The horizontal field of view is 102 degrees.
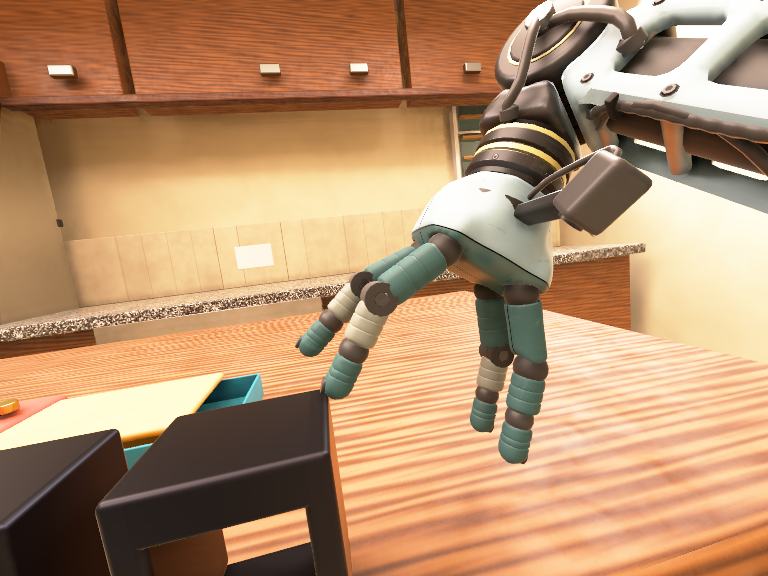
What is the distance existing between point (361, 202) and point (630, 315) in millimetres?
1737

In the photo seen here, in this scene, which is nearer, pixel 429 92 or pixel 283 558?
pixel 283 558

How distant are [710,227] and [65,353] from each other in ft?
8.169

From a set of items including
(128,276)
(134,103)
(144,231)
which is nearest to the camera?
(134,103)

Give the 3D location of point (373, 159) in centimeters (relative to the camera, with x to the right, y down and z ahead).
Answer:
(-7.1, -87.4, 212.8)

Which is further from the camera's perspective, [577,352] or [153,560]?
[577,352]

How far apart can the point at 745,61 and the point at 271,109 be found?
6.518 feet

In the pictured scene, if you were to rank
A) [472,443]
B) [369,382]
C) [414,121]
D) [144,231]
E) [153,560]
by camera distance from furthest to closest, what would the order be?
[414,121]
[144,231]
[369,382]
[472,443]
[153,560]

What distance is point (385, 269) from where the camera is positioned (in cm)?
19.5

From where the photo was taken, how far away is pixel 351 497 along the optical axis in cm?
22.4

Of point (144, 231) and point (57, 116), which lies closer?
point (57, 116)

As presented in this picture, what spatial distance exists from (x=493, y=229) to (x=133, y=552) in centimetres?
19.1

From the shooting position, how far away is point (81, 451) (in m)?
0.133

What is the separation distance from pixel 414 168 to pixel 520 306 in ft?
7.182

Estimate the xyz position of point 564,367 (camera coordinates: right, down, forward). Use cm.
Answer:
(22.7, 10.0, 39.4)

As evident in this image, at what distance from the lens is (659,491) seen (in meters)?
0.200

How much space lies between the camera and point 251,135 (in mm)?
1967

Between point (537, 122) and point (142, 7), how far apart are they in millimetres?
2188

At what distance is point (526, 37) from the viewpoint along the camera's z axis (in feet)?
0.555

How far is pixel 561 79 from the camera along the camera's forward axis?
17.4 centimetres

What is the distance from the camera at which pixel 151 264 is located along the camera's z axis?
1691 millimetres

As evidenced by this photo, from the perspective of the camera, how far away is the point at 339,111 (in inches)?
80.90

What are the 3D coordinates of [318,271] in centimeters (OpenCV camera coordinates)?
(-39.1, -9.8, 186.7)
